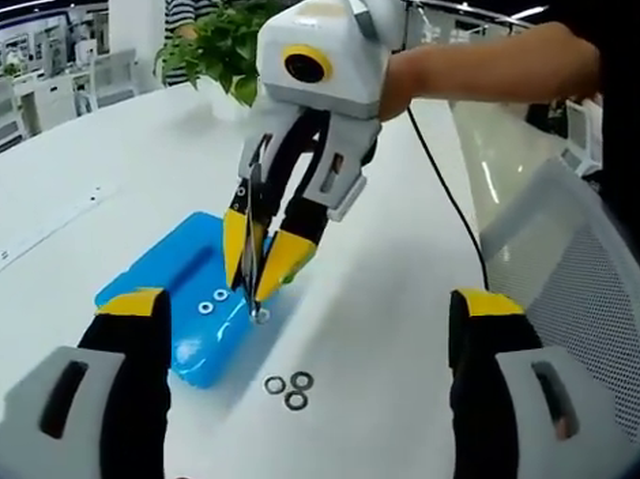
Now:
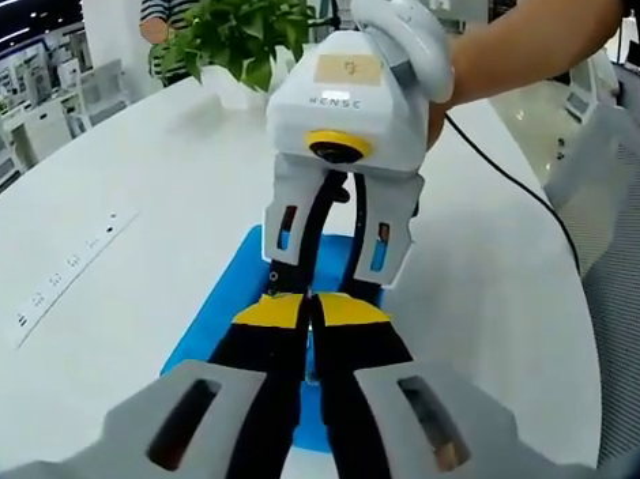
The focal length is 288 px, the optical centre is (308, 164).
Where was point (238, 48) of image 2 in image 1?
[231, 65]
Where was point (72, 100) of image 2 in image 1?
[84, 78]
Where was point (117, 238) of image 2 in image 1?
[98, 207]
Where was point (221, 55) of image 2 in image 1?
[215, 68]
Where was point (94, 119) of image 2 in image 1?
[101, 101]
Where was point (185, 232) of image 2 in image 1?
[151, 211]
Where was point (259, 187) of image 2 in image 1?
[219, 187]
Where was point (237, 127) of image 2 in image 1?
[219, 134]
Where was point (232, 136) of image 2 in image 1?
[212, 142]
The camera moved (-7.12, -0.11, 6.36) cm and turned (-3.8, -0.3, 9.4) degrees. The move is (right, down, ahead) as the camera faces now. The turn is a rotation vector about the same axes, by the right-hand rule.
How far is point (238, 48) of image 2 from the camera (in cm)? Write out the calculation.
Match in image 1: (231, 65)
Lens distortion: too large to triangulate
Depth: about 55.4 cm
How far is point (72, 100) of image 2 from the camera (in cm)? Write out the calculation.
Match in image 1: (84, 78)
Lens distortion: too large to triangulate
Depth: about 173.6 cm
